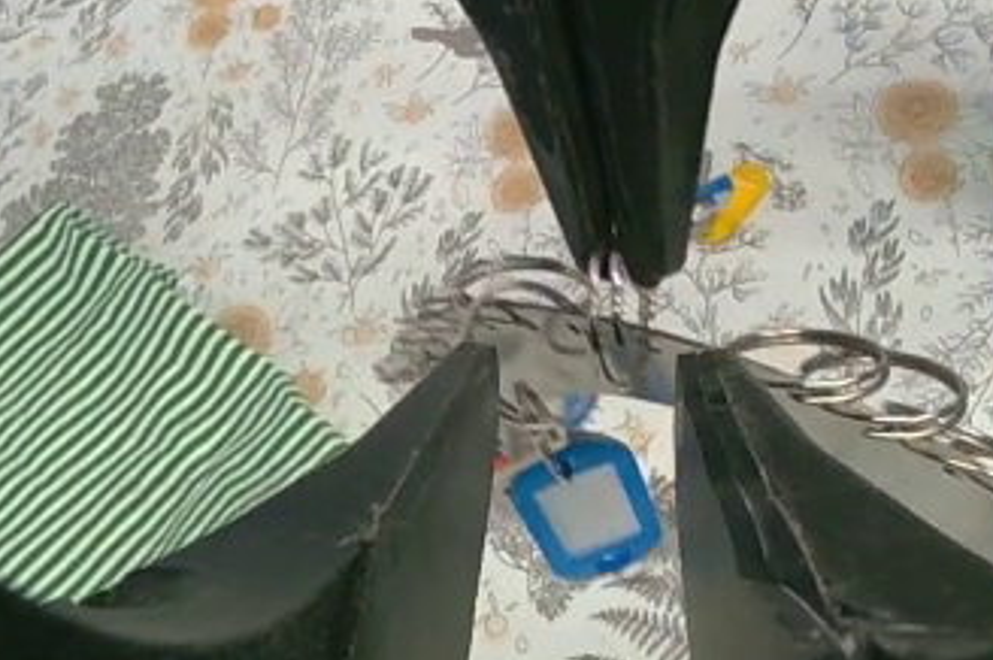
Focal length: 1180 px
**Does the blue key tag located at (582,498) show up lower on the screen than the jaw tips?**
yes

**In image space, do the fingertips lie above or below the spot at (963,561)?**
above

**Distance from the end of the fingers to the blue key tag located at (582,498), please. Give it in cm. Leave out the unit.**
4.4

